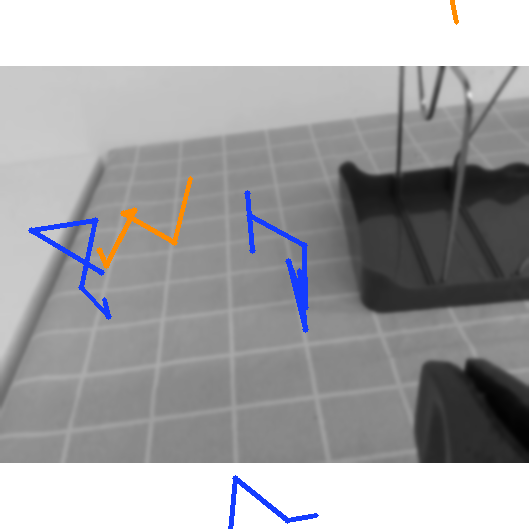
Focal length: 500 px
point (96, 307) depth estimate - 14.8 in.
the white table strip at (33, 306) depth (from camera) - 15.6 in.
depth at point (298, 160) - 20.1 in.
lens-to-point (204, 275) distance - 15.4 in.
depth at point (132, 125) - 22.3 in.
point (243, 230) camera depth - 16.9 in.
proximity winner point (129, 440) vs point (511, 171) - Point (129, 440).
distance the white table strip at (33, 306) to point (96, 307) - 2.3 in.
